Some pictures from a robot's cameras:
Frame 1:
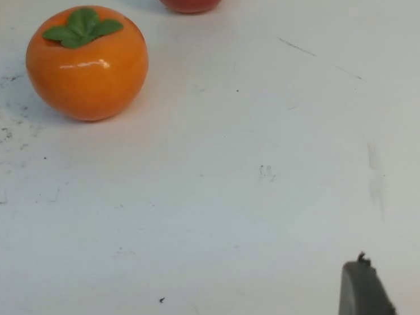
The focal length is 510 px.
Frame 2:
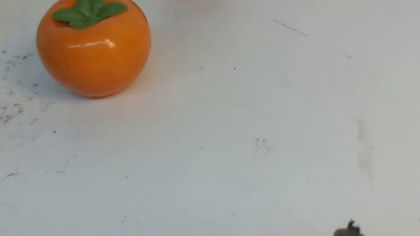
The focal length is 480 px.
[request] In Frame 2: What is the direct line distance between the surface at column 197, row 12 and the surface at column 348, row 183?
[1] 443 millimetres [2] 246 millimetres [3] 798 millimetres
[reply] [2] 246 millimetres
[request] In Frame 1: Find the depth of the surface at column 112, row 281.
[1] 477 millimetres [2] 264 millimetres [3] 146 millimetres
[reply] [2] 264 millimetres
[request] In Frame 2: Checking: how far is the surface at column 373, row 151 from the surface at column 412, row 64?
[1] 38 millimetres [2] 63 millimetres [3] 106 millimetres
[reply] [3] 106 millimetres
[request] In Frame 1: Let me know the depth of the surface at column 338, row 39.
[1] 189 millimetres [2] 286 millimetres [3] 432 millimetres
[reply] [3] 432 millimetres
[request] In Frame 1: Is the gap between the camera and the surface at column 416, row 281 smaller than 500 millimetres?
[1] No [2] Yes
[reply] [2] Yes
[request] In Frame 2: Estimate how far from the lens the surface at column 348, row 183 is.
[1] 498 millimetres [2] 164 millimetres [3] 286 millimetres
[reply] [3] 286 millimetres
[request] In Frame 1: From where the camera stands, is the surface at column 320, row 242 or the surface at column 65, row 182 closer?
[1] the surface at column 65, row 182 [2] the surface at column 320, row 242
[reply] [2] the surface at column 320, row 242
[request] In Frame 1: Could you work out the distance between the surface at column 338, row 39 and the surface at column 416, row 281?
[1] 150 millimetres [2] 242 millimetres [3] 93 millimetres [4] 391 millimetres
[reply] [2] 242 millimetres
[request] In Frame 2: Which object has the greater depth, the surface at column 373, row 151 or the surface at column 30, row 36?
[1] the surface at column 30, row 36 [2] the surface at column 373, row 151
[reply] [1] the surface at column 30, row 36
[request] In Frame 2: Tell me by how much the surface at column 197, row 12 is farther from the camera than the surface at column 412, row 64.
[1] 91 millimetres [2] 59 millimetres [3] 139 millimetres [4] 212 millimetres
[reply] [1] 91 millimetres
